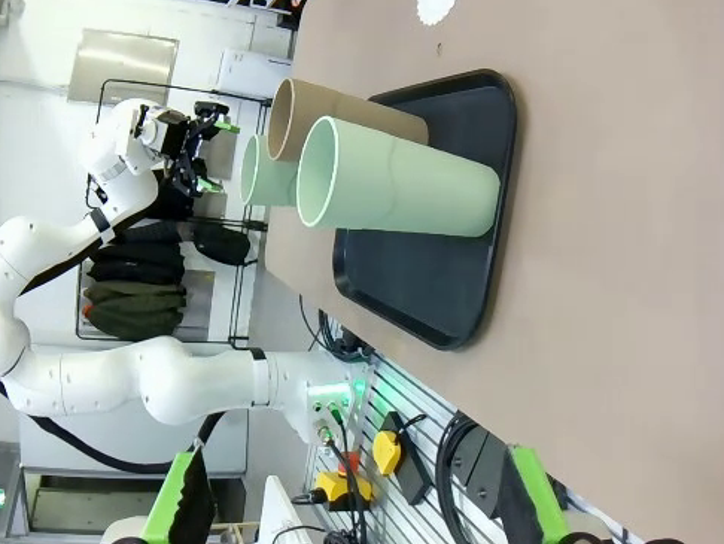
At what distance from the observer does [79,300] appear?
3891mm

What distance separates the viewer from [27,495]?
4022 mm

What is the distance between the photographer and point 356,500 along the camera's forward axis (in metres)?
0.893

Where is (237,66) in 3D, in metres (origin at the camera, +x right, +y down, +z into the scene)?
(-0.940, -1.595, 3.902)

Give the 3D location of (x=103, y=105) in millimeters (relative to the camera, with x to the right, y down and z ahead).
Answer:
(-1974, -1319, 3725)

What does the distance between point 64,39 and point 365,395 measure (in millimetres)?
4031

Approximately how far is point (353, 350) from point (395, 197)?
1.983 ft

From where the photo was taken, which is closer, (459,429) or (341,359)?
(459,429)

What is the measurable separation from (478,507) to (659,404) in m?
0.412

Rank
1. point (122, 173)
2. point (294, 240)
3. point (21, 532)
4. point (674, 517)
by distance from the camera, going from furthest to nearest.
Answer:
point (21, 532) > point (294, 240) > point (122, 173) > point (674, 517)

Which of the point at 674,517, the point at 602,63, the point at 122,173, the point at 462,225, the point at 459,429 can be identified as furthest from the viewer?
the point at 122,173

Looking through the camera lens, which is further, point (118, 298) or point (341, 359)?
point (118, 298)

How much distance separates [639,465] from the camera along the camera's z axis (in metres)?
0.300

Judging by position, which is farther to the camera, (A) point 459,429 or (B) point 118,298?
(B) point 118,298

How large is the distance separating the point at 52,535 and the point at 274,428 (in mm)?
2649

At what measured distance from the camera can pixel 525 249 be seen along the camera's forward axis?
1.401 feet

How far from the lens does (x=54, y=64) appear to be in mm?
3534

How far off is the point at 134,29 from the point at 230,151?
1.286 meters

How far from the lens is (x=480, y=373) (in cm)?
46.5

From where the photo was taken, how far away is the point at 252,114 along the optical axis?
4.095 m

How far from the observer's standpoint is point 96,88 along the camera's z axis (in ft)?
12.074

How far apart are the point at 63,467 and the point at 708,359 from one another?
4.500m

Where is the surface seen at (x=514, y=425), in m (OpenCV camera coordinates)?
(0.125, 0.123, 0.416)
